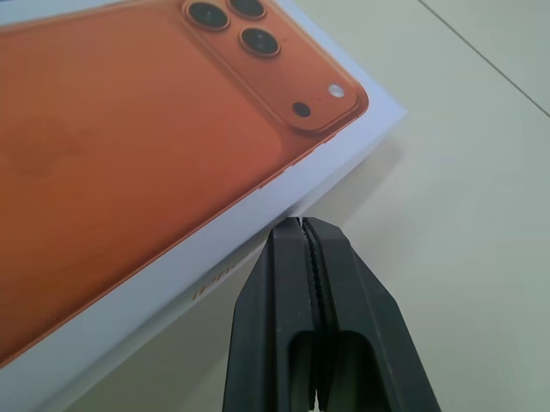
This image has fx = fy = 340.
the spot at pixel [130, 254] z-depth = 7.8 centimetres
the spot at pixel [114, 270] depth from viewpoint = 7.6 centimetres
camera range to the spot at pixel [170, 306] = 8.0 centimetres
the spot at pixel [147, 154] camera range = 9.0 centimetres
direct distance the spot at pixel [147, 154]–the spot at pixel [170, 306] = 4.0 centimetres
